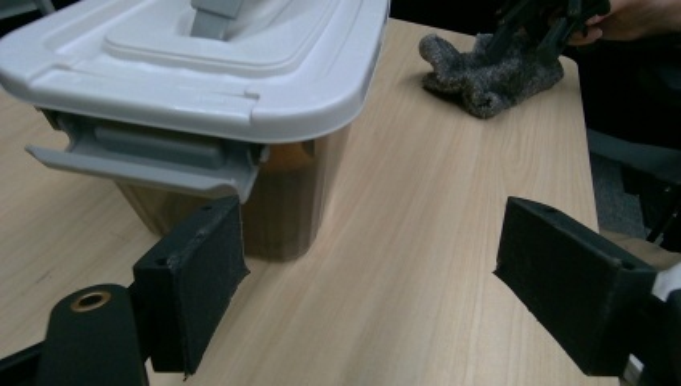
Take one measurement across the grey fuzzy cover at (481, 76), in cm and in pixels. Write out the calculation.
Actual size ≈ 16.8 cm
Edge pixels: (426, 76), (561, 76)
Size in the image = 561 - 426 = 135 px
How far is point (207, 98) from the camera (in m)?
0.139
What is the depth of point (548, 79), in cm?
41.5
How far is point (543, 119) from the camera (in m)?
0.393
